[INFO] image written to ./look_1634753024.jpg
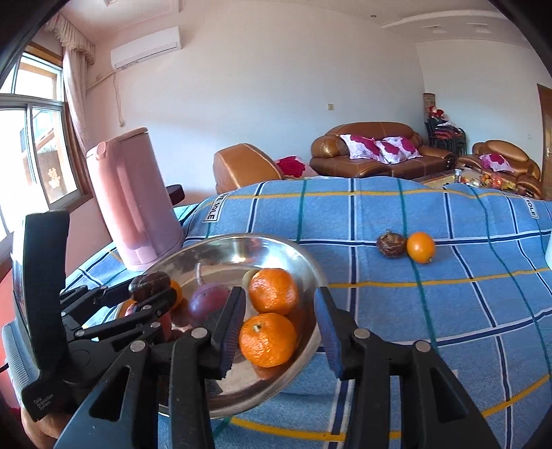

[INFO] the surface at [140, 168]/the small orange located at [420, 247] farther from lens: the surface at [140, 168]
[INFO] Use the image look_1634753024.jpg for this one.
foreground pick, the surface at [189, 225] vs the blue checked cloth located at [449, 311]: the blue checked cloth located at [449, 311]
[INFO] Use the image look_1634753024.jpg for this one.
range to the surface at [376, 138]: 238 centimetres
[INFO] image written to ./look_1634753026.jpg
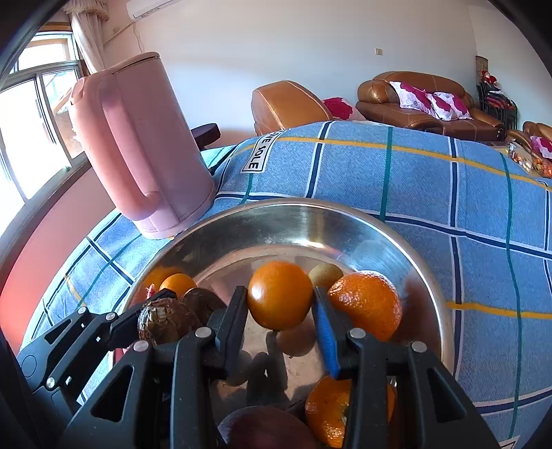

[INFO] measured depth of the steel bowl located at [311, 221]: 17 centimetres
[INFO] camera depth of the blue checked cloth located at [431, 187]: 17 centimetres
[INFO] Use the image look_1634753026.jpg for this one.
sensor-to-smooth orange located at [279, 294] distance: 10 centimetres
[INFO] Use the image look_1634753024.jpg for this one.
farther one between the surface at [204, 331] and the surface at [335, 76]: the surface at [335, 76]
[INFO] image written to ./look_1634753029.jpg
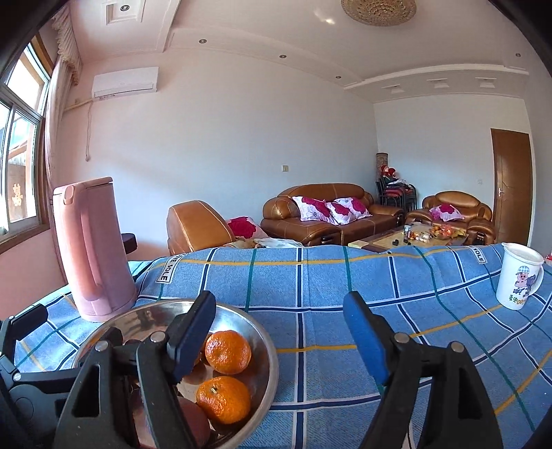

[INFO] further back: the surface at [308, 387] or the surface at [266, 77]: the surface at [266, 77]
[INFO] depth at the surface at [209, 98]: 208 centimetres
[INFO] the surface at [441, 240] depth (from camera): 148 centimetres
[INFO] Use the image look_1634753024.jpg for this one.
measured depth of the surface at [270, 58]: 186 centimetres
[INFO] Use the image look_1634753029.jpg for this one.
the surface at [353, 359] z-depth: 20 centimetres
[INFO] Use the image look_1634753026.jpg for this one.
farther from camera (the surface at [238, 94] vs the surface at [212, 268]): the surface at [238, 94]
